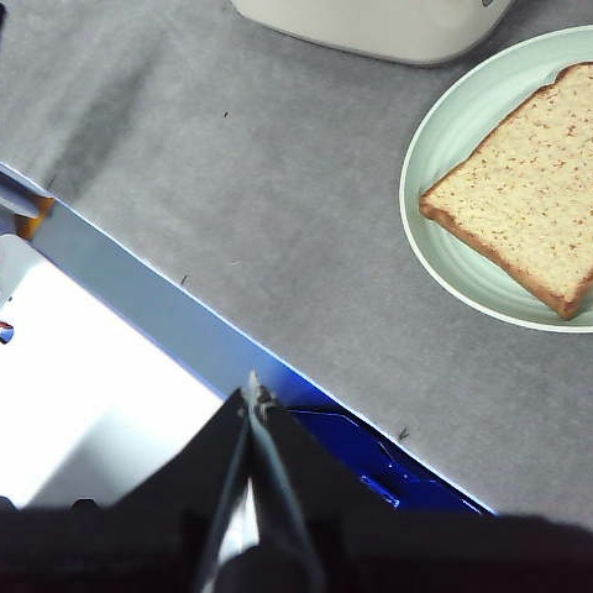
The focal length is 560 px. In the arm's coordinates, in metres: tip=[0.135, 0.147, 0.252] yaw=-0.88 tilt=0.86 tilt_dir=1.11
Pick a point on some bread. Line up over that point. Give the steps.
Bread: at (545, 199)
Going straight down, the gripper lands at: (422, 480)
Offset right in the image ≈ 0.093 m
Offset up in the image ≈ 0.154 m
Image right, in the arm's axes = (cos(yaw), sin(yaw)) = (cos(-0.88), sin(-0.88)) = (0.637, -0.771)
Image up, in the arm's axes = (-sin(yaw), cos(yaw)) = (0.771, 0.637)
Move = offset right × image right + offset up × image up = 0.093 × (0.637, -0.771) + 0.154 × (0.771, 0.637) = (0.178, 0.026) m
New position = tip + move = (0.135, 0.147) + (0.178, 0.026) = (0.313, 0.173) m
Distance to move = √(0.178² + 0.026²) = 0.180 m
Lined up before moving (within 0.02 m)? 0.180 ≥ 0.02, so no
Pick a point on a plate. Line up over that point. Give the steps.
Plate: at (440, 124)
Going straight down, the gripper lands at: (422, 480)
Offset right in the image ≈ 0.042 m
Offset up in the image ≈ 0.228 m
Image right, in the arm's axes = (cos(yaw), sin(yaw)) = (cos(-0.88), sin(-0.88)) = (0.637, -0.771)
Image up, in the arm's axes = (-sin(yaw), cos(yaw)) = (0.771, 0.637)
Move = offset right × image right + offset up × image up = 0.042 × (0.637, -0.771) + 0.228 × (0.771, 0.637) = (0.203, 0.113) m
New position = tip + move = (0.135, 0.147) + (0.203, 0.113) = (0.338, 0.260) m
Distance to move = √(0.203² + 0.113²) = 0.232 m
Lined up before moving (within 0.02 m)? 0.232 ≥ 0.02, so no
